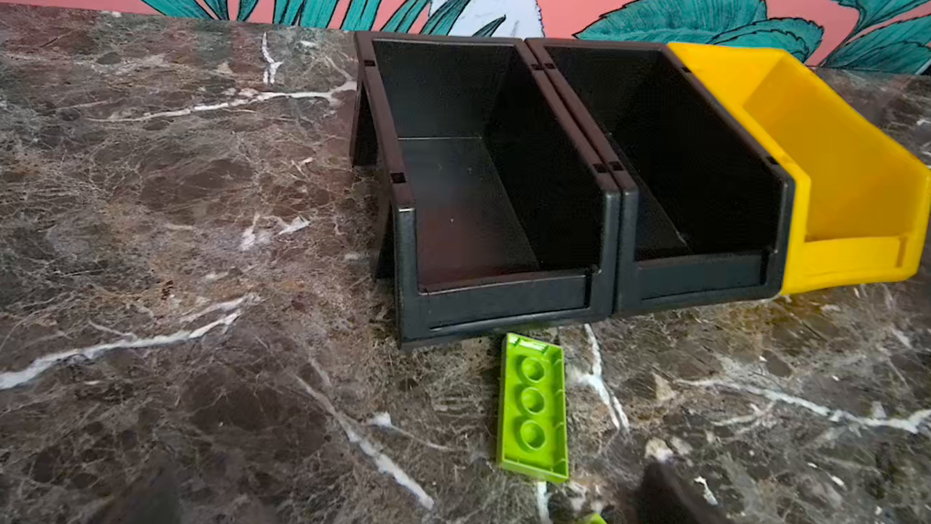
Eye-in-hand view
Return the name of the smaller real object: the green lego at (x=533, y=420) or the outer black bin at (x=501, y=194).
green lego
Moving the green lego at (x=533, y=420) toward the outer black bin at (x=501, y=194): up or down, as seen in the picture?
up
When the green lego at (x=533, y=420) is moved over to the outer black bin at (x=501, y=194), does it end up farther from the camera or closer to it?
farther
